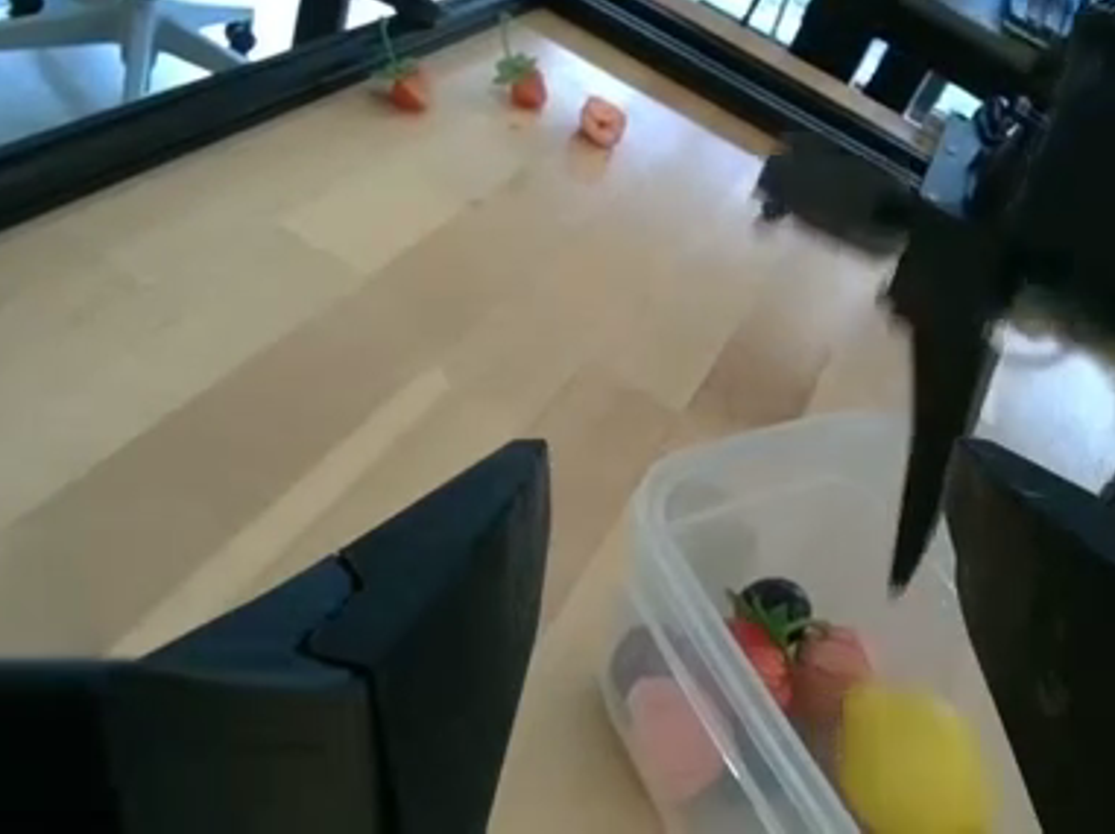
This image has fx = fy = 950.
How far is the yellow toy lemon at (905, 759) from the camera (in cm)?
27.9
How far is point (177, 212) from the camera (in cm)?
39.2
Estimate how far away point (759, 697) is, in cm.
22.2
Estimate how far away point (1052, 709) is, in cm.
8.2
